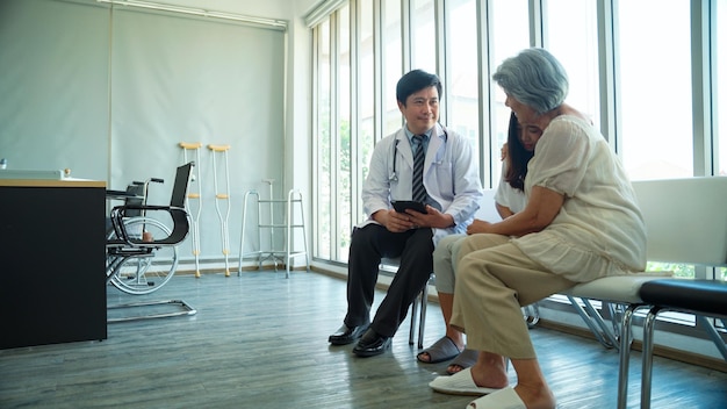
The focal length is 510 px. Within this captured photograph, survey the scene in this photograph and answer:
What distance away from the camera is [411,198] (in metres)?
2.29

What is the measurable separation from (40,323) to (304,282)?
8.21ft

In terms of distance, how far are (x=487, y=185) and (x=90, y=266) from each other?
2218mm

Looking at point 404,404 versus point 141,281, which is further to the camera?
point 141,281

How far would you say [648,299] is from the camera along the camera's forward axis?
1185 mm

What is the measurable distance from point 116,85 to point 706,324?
523 cm

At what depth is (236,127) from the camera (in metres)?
5.57

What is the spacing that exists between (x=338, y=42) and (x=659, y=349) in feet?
13.7

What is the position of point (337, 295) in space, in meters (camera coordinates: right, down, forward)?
(-0.19, 0.67, 3.78)

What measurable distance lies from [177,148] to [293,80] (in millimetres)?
1438

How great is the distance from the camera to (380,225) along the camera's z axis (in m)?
2.23

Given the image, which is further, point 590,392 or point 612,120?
point 612,120

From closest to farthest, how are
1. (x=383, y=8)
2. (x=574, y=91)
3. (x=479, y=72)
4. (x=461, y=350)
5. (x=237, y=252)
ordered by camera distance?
(x=461, y=350), (x=574, y=91), (x=479, y=72), (x=383, y=8), (x=237, y=252)

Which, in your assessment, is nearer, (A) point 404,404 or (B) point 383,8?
(A) point 404,404

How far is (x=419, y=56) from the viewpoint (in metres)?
3.95

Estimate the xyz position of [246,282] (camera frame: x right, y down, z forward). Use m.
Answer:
(-1.03, 0.69, 4.54)

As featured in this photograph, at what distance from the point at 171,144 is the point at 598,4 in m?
4.20

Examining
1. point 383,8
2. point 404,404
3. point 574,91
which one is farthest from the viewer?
point 383,8

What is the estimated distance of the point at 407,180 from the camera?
232 cm

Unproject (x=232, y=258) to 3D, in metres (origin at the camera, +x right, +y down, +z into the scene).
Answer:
(-1.40, 0.58, 5.51)

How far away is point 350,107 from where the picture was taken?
503 centimetres

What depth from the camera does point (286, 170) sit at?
578cm

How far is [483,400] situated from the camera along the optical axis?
137 centimetres
